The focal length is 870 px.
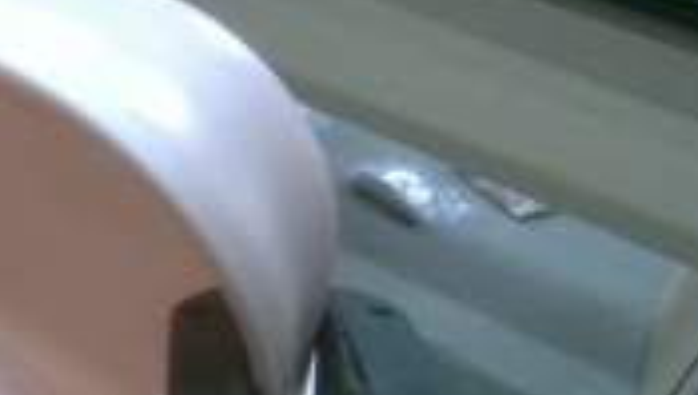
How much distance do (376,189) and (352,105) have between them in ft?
1.701

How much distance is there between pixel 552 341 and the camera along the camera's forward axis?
1.818m

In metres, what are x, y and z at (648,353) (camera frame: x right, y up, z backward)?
(0.608, -0.327, -1.893)

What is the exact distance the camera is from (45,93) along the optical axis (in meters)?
0.083

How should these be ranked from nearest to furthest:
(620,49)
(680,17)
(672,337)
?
(680,17), (620,49), (672,337)

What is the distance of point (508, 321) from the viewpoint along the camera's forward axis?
1840mm

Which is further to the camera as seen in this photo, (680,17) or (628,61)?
(628,61)

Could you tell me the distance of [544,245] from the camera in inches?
86.57

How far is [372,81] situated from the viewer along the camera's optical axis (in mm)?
1642

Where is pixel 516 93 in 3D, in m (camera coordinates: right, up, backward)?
(0.270, 0.168, -1.543)

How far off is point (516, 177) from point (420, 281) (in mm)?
378

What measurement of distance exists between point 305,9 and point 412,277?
1.999 ft

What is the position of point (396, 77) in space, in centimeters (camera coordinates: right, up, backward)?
(7.8, 21.0, -162.1)

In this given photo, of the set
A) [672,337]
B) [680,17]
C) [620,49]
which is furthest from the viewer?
[672,337]

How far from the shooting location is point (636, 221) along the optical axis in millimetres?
1542

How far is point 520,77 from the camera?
1530 millimetres

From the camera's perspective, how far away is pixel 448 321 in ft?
5.817

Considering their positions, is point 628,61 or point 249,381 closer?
point 249,381

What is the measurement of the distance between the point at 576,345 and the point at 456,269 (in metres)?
0.297

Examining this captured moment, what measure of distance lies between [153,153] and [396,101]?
156.8 cm

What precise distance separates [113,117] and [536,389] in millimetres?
1655

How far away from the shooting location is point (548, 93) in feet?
4.999
